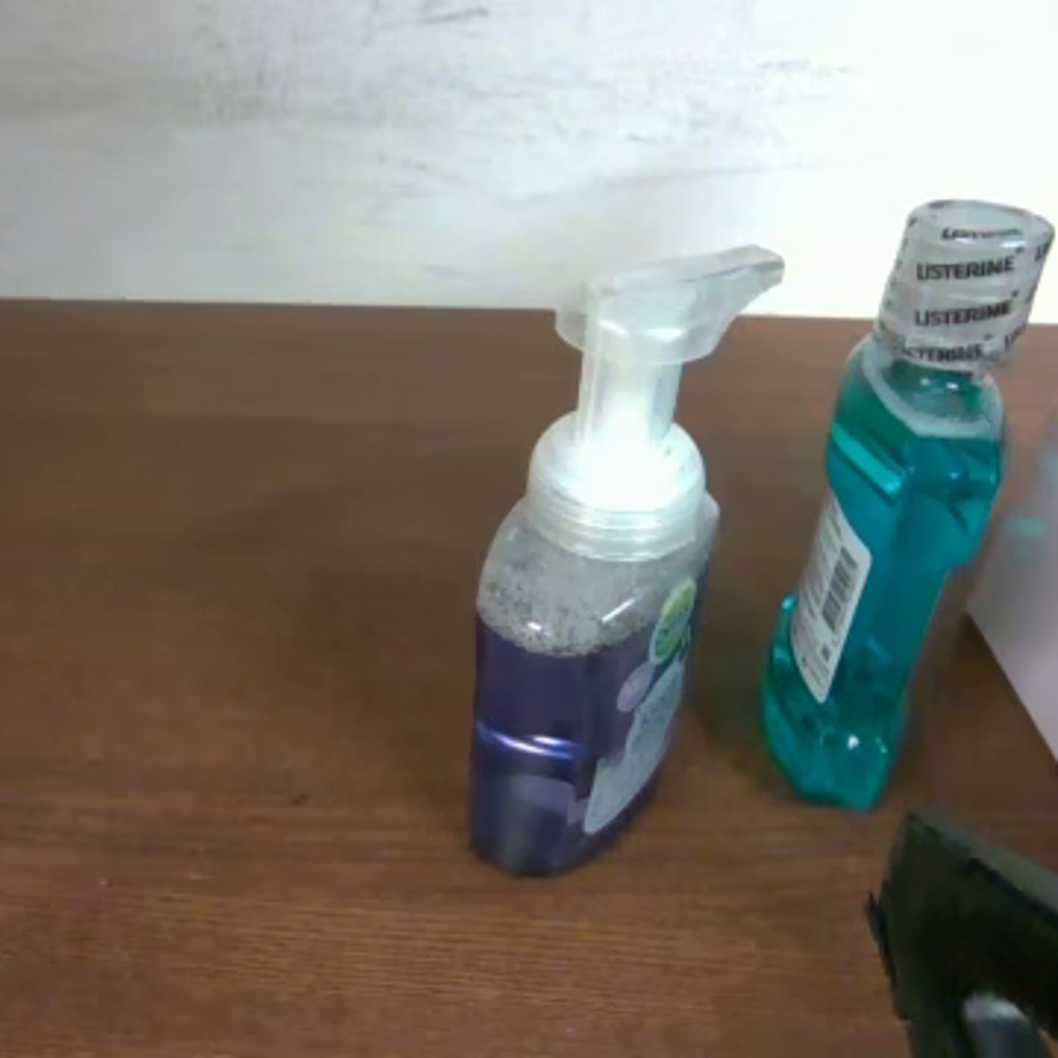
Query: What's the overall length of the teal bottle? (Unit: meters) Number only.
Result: 0.172
